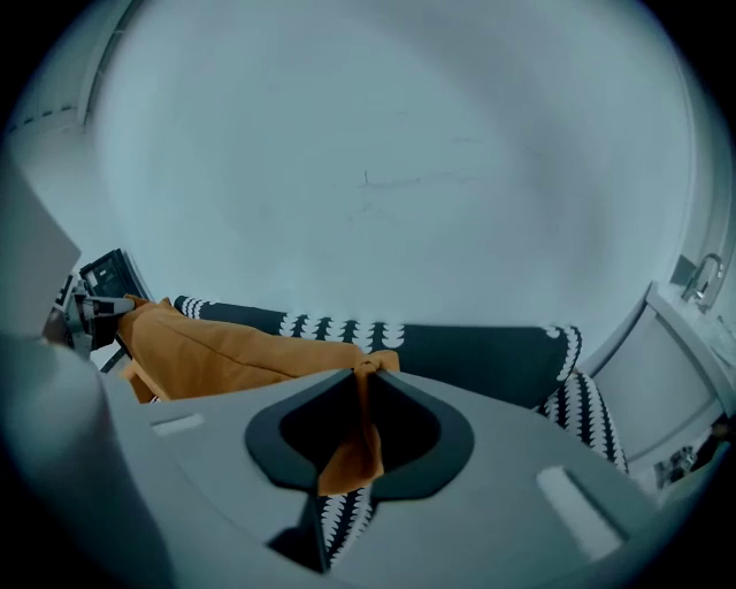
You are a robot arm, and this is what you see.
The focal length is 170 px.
Prompt: Range to point x=451, y=258?
Response: 30.2 cm

Prompt: Measure the straight-line distance from point x=451, y=258 to point x=467, y=201.
Response: 10.3 cm

Prompt: Depth of point x=467, y=201 from the viewer?
Response: 24.6 cm

Prompt: Checking: how far is point x=270, y=171 from my camera right now?
Response: 27.4 cm

Prompt: How far is point x=357, y=342 located from point x=270, y=171?
Response: 39.5 cm

Prompt: Please report the distance between the lens and point x=300, y=334.
Response: 40.3 cm

